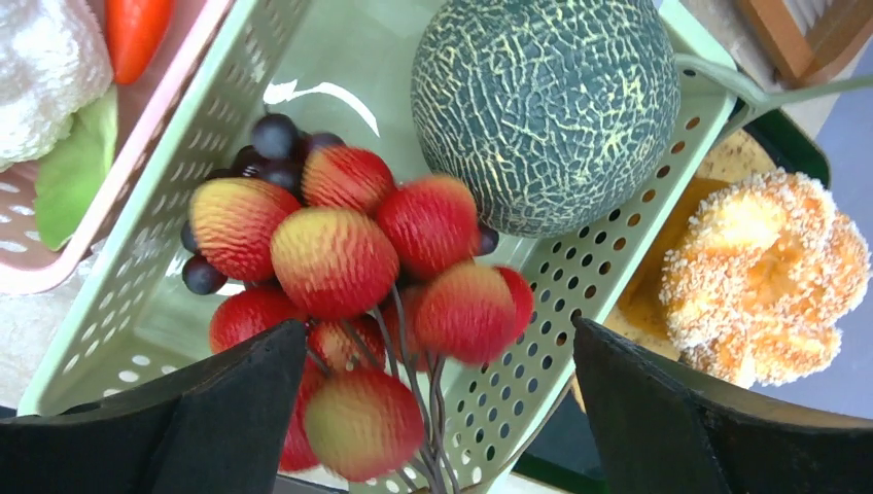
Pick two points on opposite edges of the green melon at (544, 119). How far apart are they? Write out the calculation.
Actual span: about 10.7 cm
Opposite edges: (414, 119), (675, 119)
Apparent span = 675 - 414 = 261 px
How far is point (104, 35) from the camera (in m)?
0.180
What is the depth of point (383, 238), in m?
0.158
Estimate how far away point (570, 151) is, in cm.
16.4
